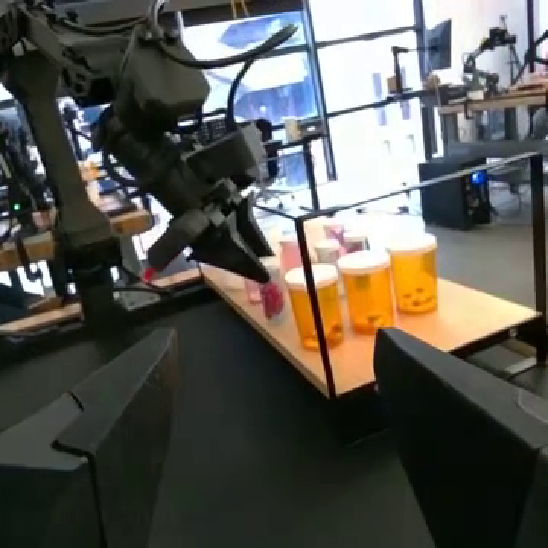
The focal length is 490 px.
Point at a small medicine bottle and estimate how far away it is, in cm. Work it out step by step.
Pixel: (363, 265)
Edges: (362, 252), (370, 332)
Size in pixels = sqrt((370 - 362)**2 + (332 - 252)**2) = 80 px
True size ~ 7.3 cm
Distance = focal length * true size / size in pixels = 490 * 7.3 / 80 = 44.7 cm
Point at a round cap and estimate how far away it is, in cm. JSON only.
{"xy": [417, 244], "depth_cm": 44.6}
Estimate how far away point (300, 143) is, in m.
4.043
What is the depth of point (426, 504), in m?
0.084
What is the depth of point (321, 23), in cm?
433.6
